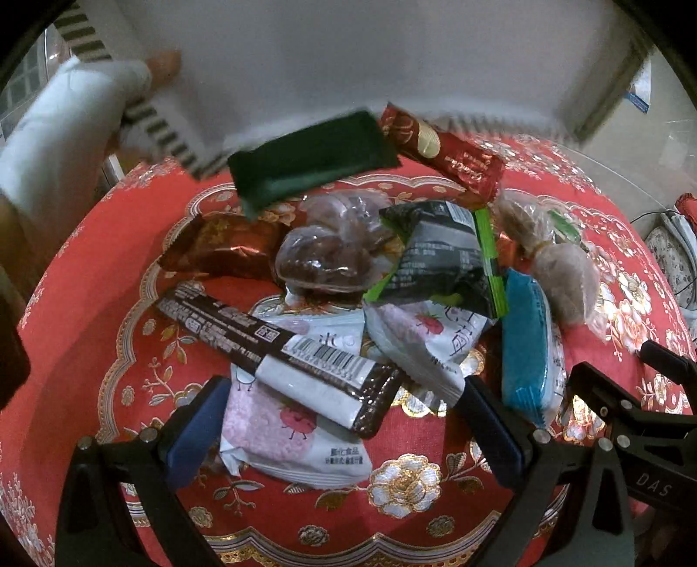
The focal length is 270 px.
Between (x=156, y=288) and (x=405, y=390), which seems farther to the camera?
(x=156, y=288)

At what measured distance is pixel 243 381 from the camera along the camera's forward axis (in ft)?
0.326

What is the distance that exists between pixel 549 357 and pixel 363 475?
0.090 m

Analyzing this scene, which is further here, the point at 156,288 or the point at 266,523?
the point at 156,288

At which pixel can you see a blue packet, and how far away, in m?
(525, 345), 0.097 m

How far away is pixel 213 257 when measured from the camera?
136mm

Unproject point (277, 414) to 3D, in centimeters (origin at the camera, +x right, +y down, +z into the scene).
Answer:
(-2.5, 4.3, 9.2)

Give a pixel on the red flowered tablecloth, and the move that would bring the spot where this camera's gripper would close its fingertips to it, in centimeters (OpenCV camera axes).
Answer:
(405,484), offset (2.6, 4.3, -4.0)

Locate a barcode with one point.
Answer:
(329,360)

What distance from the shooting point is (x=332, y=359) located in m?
0.096

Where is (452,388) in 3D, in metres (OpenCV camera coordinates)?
(0.045, 0.036, 0.099)

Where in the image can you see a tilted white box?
(305, 57)

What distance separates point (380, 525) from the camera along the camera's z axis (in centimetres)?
8.0

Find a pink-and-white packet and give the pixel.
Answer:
(288, 432)

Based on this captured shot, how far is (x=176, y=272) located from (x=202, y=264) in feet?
0.141

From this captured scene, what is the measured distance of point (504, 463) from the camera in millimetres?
62

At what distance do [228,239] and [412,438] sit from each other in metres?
0.139

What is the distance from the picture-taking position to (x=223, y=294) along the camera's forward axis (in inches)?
5.91

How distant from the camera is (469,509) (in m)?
0.081

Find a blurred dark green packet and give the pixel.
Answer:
(312, 159)

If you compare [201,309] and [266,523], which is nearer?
[266,523]

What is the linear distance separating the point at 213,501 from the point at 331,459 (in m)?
0.063

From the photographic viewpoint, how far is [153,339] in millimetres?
131
